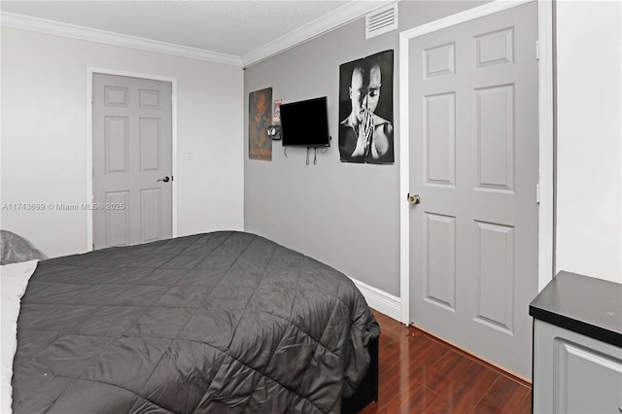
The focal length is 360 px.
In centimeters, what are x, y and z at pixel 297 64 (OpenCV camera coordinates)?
(-13, -146, 368)

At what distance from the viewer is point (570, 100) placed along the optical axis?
55.4 inches

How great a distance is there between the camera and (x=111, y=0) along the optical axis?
9.76 feet

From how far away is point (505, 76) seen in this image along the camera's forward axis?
2004 millimetres

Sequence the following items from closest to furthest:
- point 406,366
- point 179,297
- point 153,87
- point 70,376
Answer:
point 70,376
point 179,297
point 406,366
point 153,87

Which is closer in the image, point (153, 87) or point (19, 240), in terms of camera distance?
point (19, 240)

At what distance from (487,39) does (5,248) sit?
3250 mm

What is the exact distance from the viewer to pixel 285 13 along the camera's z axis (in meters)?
3.15

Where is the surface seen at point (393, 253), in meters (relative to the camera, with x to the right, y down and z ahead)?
(0.63, 0.36, 2.77)

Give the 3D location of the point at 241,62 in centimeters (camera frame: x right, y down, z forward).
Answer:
(-89, -185, 462)

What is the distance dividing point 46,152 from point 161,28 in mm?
1651

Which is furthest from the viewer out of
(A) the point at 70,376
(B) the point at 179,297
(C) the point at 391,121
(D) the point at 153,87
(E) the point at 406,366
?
(D) the point at 153,87

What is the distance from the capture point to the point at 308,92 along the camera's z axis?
11.6 ft

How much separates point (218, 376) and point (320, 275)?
0.72m

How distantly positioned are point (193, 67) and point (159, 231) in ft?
6.60

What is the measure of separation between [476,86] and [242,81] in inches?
130

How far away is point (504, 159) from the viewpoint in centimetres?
204

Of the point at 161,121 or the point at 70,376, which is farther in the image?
the point at 161,121

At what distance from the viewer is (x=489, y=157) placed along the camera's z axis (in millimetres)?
2119

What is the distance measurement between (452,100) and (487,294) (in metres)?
1.23

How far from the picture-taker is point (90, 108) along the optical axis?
3.70m

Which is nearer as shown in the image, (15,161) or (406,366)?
(406,366)

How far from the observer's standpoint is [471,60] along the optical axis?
216cm
